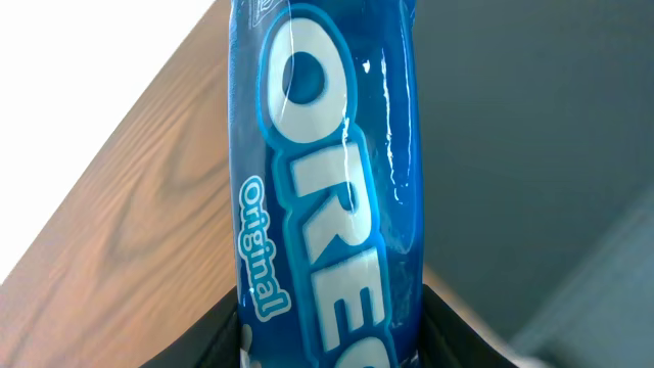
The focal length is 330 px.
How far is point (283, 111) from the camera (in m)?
0.069
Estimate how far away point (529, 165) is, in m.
0.205
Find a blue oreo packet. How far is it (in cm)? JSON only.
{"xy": [325, 172], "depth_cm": 6.8}
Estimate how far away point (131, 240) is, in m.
0.302
